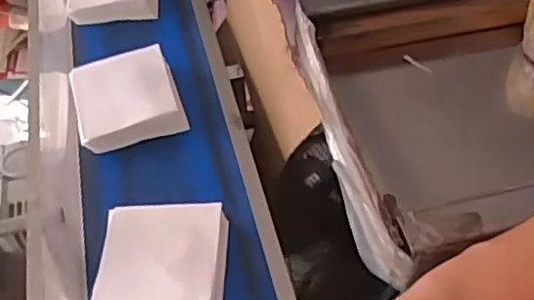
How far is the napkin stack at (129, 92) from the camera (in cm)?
62.0
